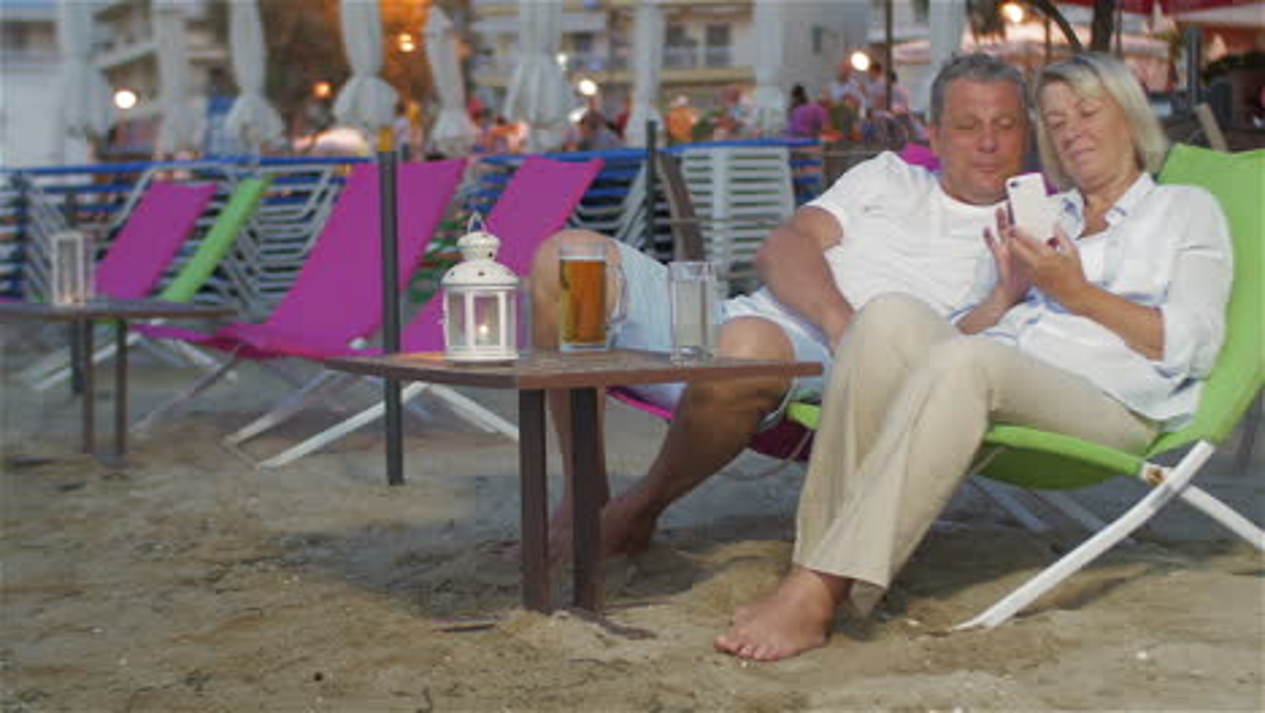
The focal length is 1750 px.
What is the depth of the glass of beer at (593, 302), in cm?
306.6
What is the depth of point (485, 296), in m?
3.002
